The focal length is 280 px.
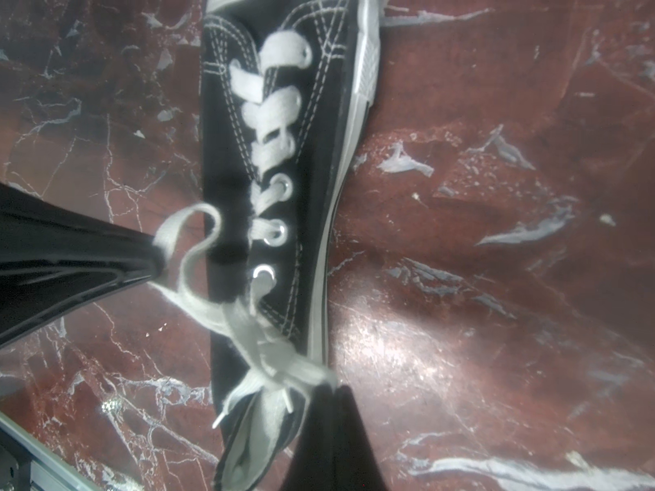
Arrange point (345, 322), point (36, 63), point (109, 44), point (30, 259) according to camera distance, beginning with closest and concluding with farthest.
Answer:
1. point (30, 259)
2. point (345, 322)
3. point (109, 44)
4. point (36, 63)

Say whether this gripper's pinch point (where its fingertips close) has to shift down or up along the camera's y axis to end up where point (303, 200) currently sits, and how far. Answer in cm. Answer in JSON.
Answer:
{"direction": "up", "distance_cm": 6.7}

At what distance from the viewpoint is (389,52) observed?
0.132 m

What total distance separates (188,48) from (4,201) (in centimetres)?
12.9

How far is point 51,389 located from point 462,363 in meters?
0.363

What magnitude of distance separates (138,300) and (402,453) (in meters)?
0.206

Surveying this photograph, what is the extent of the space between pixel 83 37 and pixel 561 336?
34.3cm

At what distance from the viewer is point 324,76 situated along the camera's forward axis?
4.26 inches

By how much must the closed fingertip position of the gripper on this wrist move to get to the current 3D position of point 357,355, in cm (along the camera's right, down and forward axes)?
(1.6, 0.8, 6.0)

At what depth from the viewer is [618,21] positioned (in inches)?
4.08

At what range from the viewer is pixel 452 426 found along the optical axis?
0.143 metres

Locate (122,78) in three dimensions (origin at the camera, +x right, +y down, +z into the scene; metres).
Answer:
(-0.143, -0.109, 0.192)

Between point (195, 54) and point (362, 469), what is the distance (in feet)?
0.687

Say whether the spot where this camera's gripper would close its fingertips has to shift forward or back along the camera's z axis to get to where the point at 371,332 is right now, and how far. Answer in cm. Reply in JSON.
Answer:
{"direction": "forward", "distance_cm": 5.6}

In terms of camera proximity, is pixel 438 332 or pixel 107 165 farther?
pixel 107 165

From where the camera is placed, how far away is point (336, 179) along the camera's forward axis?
0.405 feet

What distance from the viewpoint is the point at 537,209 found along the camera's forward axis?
119 millimetres

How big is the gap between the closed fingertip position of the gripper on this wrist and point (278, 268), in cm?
4.8

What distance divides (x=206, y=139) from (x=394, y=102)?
0.096 metres

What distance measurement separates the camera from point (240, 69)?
0.115 metres

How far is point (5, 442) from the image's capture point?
295 millimetres

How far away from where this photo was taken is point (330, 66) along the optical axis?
0.108m

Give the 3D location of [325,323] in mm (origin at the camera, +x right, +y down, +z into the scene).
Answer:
(-1, 40, 154)

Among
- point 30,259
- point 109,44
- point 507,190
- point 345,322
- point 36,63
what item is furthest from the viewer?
point 36,63

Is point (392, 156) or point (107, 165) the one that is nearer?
point (392, 156)

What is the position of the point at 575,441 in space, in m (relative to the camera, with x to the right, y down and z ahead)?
(0.112, 0.082, 0.125)

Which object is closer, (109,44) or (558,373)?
(558,373)
